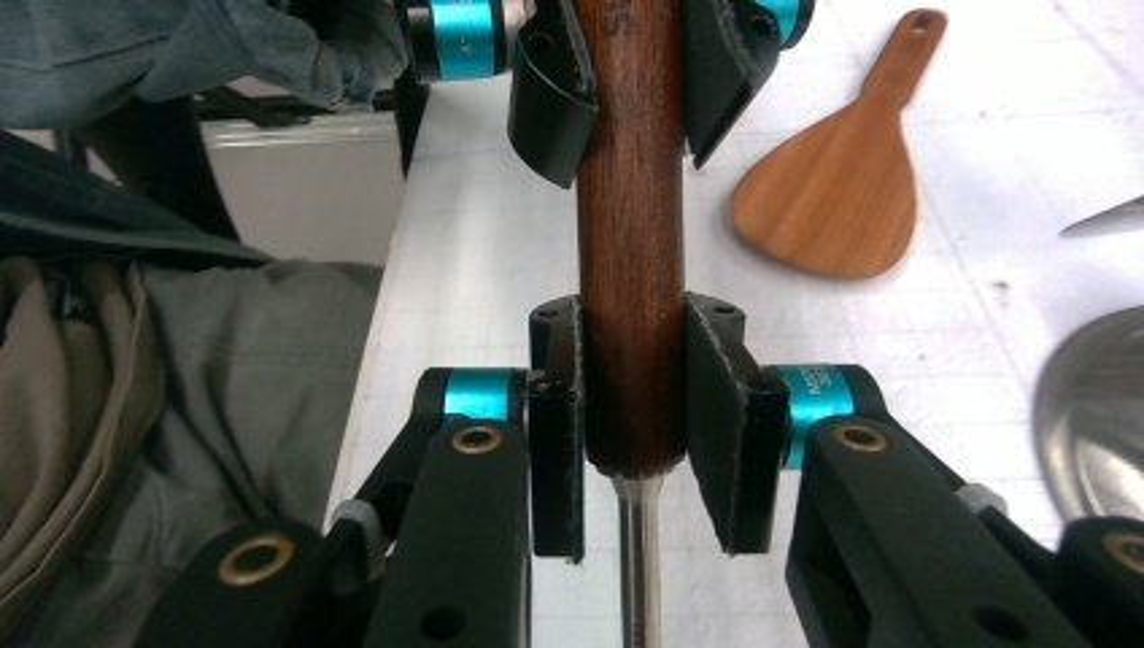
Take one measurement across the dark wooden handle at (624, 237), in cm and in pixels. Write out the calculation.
Real span ~ 1.6 cm
Edges: (581, 238), (681, 236)
Span in pixels = sqrt((681 - 581)**2 + (238 - 236)**2) = 100 px
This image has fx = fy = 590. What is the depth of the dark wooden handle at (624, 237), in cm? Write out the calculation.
Depth = focal length * real span / span in pixels = 590 * 1.6 / 100 = 9.4 cm
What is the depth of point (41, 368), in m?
0.27
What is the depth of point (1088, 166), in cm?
26.9
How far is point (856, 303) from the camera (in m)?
0.23
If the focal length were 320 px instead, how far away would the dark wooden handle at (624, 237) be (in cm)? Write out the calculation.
Depth = focal length * real span / span in pixels = 320 * 1.6 / 100 = 5.1 cm
